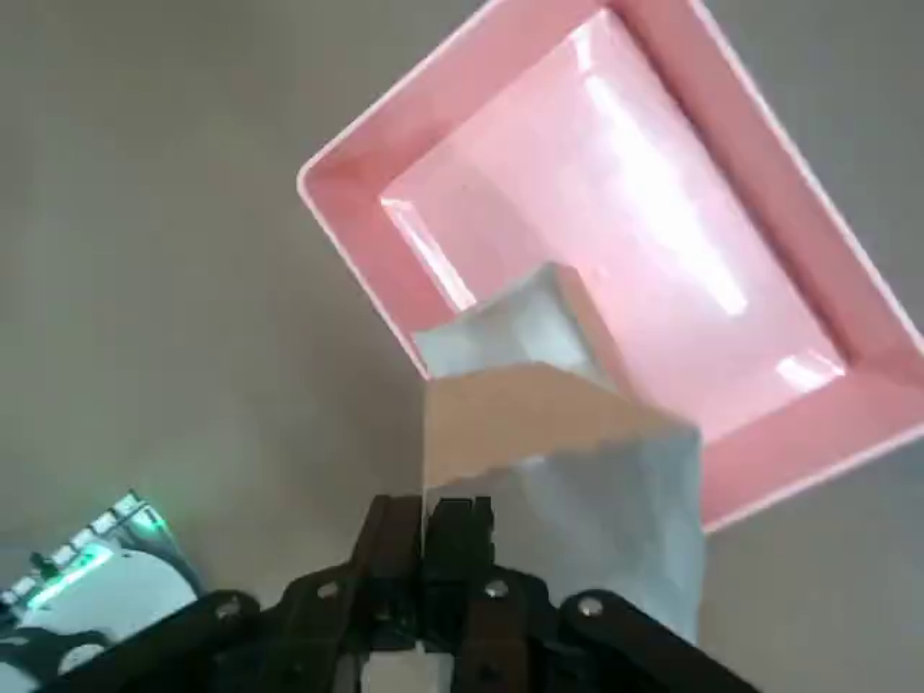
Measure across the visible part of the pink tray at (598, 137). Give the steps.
True size: about 32.0 cm
Opposite edges: (456, 32), (766, 504)
Size in the image = sqrt((766 - 456)^2 + (504 - 32)^2) = 565 px
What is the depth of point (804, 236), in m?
0.324
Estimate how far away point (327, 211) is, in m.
0.360
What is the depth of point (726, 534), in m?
0.421
